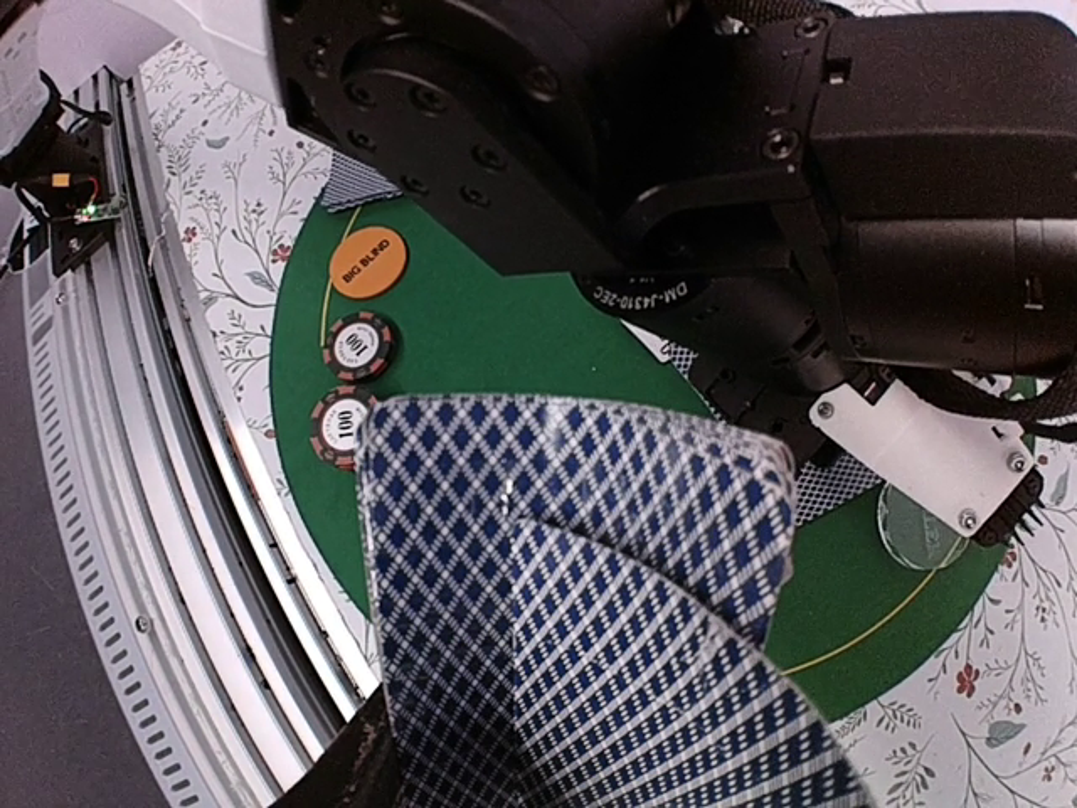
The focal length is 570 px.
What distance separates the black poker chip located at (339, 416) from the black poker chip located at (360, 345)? My estimate is 4.8 centimetres.
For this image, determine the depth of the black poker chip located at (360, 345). 30.0 centimetres.
